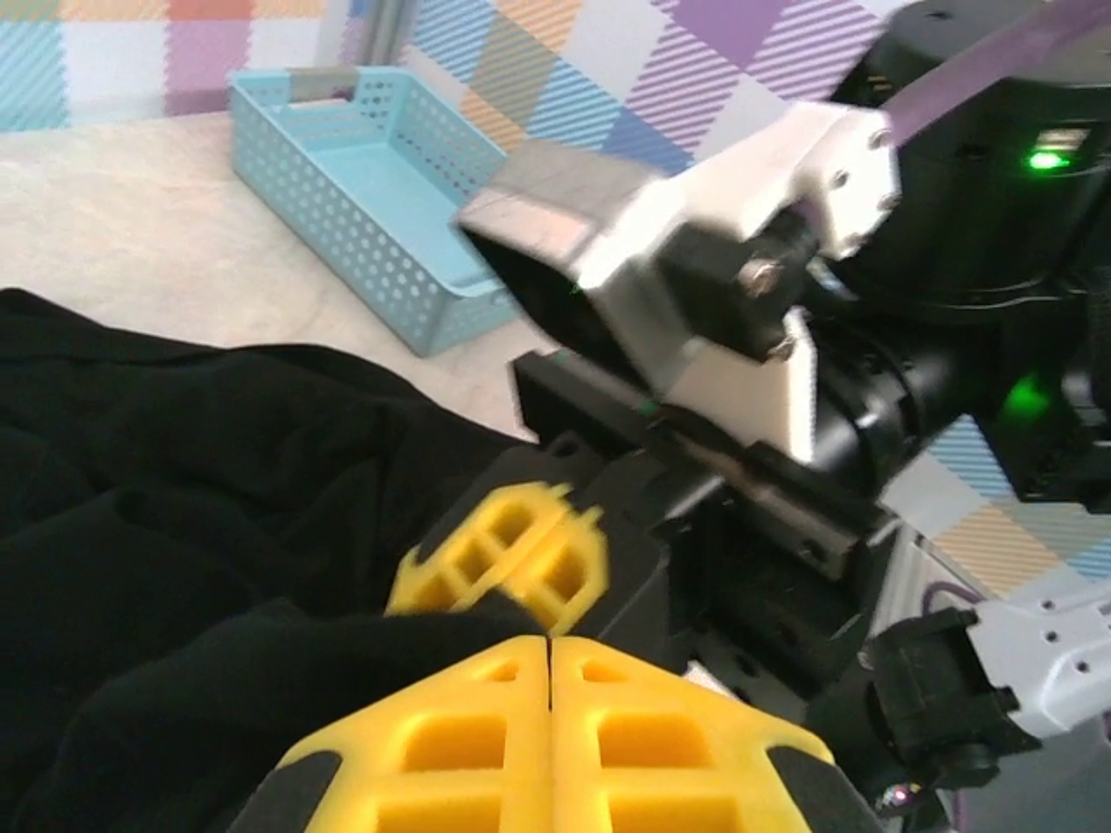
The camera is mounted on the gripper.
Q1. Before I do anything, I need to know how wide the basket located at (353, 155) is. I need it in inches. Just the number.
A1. 11.8

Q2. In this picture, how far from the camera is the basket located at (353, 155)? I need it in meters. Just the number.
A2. 0.705

